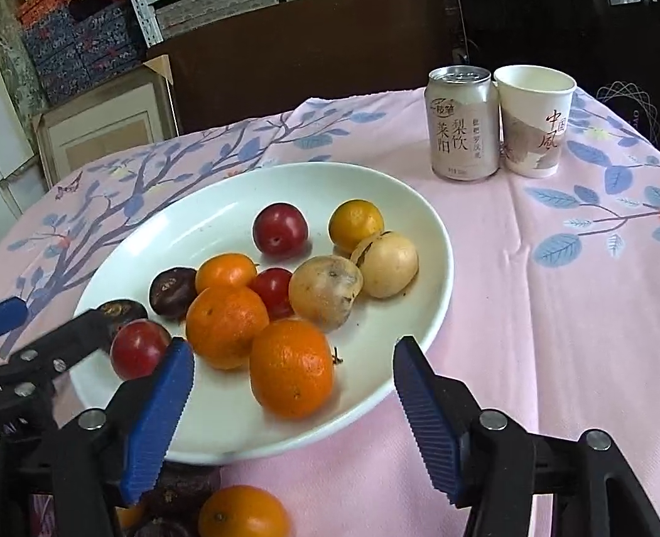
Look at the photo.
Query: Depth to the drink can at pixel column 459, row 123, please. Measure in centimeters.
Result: 29 cm
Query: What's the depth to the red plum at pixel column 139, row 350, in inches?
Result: 8 in
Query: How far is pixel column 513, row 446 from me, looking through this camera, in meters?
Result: 0.07 m
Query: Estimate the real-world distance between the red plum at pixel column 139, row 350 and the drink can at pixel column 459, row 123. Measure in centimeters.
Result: 28 cm
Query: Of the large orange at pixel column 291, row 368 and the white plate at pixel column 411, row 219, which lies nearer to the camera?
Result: the large orange
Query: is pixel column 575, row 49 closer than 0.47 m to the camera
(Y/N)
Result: N
